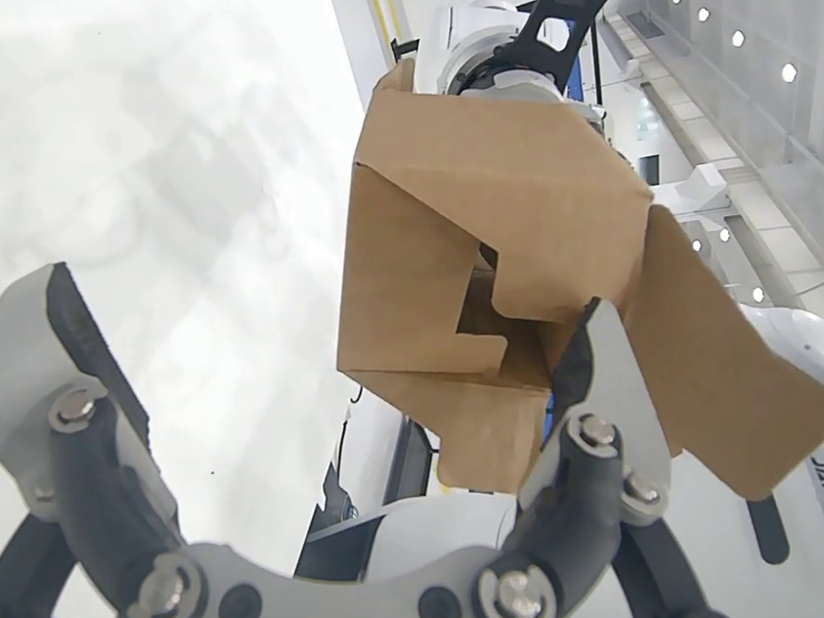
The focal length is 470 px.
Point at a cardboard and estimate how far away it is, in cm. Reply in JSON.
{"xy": [460, 344], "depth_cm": 16.0}
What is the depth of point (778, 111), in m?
4.386
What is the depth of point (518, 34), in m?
0.260
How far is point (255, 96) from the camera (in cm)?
45.5
